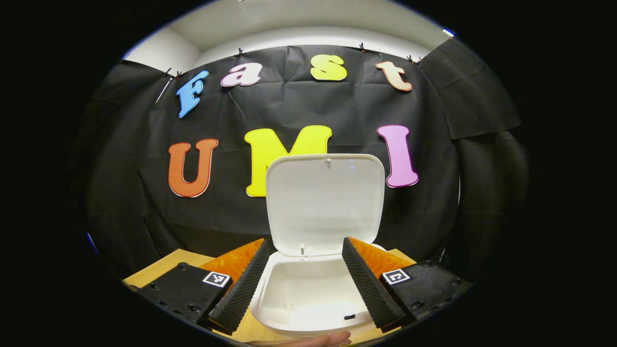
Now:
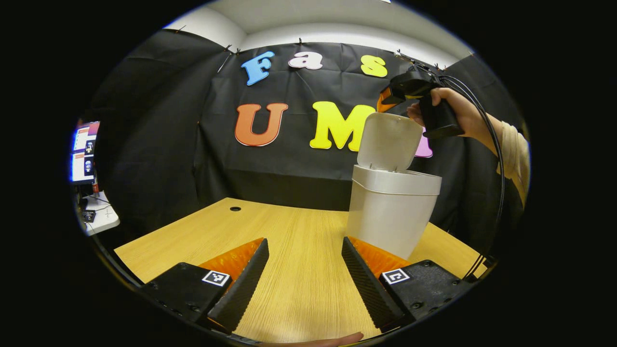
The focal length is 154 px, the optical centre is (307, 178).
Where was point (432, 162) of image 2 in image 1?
[418, 188]
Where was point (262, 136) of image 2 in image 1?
[194, 184]
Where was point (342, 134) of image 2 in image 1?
hidden
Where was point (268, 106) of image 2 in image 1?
[197, 144]
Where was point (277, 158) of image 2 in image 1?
[212, 211]
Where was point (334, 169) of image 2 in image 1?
hidden
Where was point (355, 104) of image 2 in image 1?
[303, 126]
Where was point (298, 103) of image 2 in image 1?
[229, 136]
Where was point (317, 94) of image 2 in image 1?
[251, 120]
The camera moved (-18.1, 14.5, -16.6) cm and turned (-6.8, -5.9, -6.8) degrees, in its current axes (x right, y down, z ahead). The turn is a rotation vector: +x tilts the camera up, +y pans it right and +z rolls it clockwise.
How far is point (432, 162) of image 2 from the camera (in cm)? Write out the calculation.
In image 1: (418, 188)
Lens distortion: too large to triangulate
Depth ~ 66.5 cm
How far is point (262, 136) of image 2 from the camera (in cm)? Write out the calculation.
In image 1: (194, 184)
Lens distortion: too large to triangulate
Depth ~ 69.7 cm
